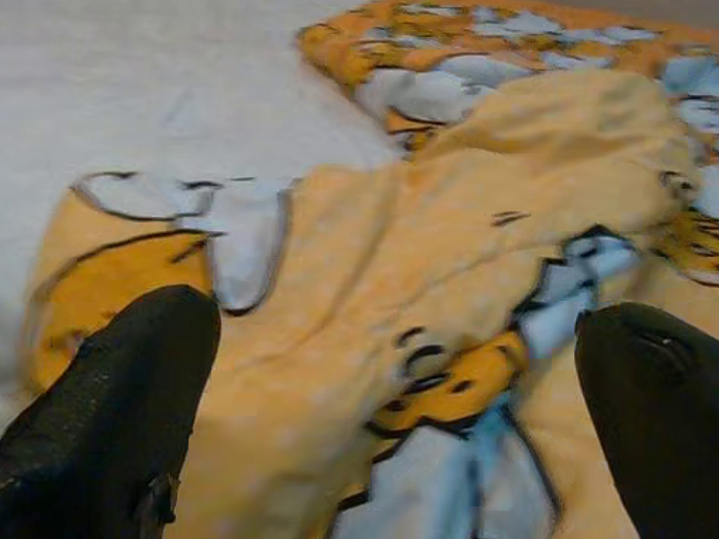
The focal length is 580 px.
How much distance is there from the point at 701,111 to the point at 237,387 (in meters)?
0.738

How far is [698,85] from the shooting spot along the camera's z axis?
846 mm

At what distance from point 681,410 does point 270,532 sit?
262 mm

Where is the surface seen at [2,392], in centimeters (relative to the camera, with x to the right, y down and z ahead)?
(-26.1, 9.0, 41.6)

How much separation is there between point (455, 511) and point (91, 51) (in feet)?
2.811

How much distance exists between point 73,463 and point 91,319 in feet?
1.186

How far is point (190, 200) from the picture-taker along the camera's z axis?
48.7 cm

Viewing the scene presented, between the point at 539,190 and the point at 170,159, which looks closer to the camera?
the point at 539,190

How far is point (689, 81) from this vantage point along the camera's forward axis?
0.839m

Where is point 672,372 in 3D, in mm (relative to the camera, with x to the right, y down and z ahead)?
(41, 14, 76)

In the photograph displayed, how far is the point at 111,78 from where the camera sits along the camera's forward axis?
78.0cm

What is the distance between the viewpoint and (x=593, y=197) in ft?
1.383

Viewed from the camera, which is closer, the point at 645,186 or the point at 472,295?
the point at 472,295

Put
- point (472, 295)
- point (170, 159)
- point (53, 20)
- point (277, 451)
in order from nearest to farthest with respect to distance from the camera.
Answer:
1. point (277, 451)
2. point (472, 295)
3. point (170, 159)
4. point (53, 20)

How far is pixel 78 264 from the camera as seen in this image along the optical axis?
413 millimetres

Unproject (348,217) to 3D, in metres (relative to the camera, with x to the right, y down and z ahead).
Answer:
(-0.008, -0.039, 0.448)

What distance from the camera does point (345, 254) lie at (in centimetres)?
42.0

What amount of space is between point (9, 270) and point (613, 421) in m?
0.483

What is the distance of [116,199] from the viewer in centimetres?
47.6

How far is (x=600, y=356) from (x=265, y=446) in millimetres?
227

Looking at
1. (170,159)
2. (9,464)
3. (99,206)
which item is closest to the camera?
(9,464)

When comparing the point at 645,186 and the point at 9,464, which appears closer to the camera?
the point at 9,464

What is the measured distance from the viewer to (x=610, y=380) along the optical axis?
0.300 ft
